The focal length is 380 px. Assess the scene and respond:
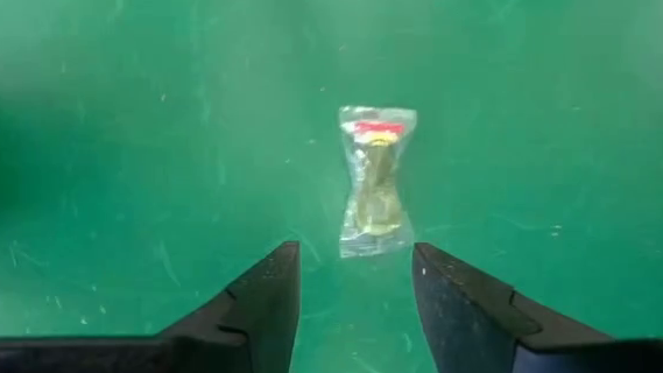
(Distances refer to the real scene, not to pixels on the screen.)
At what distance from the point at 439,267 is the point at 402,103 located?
0.145m

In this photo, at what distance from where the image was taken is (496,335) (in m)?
0.064

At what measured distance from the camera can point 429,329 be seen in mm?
93

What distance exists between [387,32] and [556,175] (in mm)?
128

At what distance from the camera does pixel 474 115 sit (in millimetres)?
218

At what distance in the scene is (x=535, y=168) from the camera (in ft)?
0.714

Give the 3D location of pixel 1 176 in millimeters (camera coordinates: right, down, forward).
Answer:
(-168, -5, 187)

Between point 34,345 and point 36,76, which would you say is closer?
point 34,345

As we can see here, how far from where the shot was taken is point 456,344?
7.9 cm

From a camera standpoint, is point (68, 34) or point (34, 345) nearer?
point (34, 345)

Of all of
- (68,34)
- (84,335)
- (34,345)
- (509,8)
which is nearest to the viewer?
(34,345)

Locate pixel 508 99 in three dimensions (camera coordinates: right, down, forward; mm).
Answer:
(103, -51, 222)

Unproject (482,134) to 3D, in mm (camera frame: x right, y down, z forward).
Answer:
(86, -30, 217)

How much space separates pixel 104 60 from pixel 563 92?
26.2 centimetres

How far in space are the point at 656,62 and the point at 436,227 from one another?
0.177 metres

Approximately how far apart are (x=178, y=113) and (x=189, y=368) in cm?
18.6

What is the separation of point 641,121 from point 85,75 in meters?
0.320

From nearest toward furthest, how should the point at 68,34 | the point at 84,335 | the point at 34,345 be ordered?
1. the point at 34,345
2. the point at 84,335
3. the point at 68,34

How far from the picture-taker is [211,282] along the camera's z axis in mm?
190

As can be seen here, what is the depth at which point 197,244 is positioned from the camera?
0.192 metres

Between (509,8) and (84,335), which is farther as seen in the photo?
(509,8)

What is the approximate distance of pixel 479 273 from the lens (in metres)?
0.085

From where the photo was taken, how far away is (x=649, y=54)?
0.236 m
